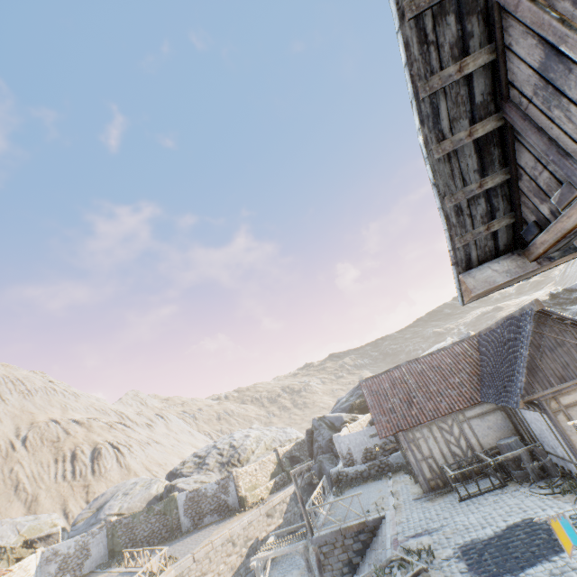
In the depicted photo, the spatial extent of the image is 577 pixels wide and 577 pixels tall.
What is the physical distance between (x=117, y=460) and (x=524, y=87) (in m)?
69.2

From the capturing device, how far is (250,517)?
2248cm

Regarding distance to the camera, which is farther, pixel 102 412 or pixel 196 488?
pixel 102 412

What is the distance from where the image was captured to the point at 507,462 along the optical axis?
1295 cm

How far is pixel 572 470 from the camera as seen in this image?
34.8 feet

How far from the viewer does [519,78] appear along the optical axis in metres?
2.10

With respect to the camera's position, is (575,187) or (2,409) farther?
(2,409)

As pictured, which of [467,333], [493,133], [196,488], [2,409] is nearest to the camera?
[493,133]

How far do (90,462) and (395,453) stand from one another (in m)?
57.2

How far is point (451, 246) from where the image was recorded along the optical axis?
2867 millimetres

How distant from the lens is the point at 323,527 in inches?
593

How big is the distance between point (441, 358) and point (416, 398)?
3238 mm

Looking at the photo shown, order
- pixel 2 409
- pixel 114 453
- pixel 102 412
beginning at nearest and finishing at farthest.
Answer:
pixel 114 453 → pixel 2 409 → pixel 102 412

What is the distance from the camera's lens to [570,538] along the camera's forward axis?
432 centimetres

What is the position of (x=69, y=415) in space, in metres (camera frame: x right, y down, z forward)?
(-52.90, 30.65, 69.81)

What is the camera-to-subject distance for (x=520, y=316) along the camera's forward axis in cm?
1196

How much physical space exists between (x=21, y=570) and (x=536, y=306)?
4063 centimetres

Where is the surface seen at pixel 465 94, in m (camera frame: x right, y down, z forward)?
(1.40, -1.53, 2.27)

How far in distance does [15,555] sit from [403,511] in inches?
1361

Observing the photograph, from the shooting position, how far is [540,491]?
34.9ft

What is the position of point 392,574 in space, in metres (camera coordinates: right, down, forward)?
(3.32, 9.14, 9.21)

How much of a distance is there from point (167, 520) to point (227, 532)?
908 cm

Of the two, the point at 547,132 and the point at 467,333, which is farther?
the point at 467,333
